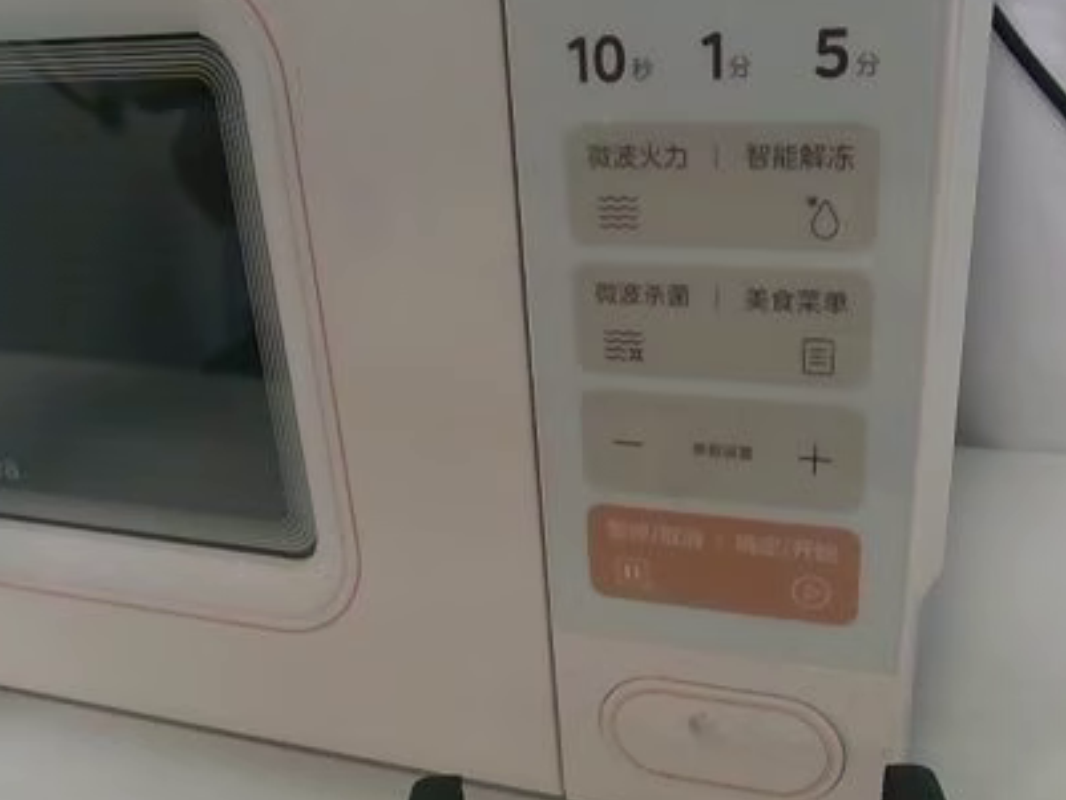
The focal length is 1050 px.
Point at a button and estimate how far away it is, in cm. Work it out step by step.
Pixel: (724, 742)
Edges: (601, 718), (843, 758)
Size in the image = √((843 − 601)² + (758 − 718)²) = 245 px
Physical size ≈ 5.8 cm
Depth = focal length × physical size / size in the image = 1050 × 5.8 / 245 = 24.9 cm
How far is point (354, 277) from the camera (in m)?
0.229
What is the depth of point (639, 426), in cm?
22.0
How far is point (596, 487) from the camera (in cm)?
23.0
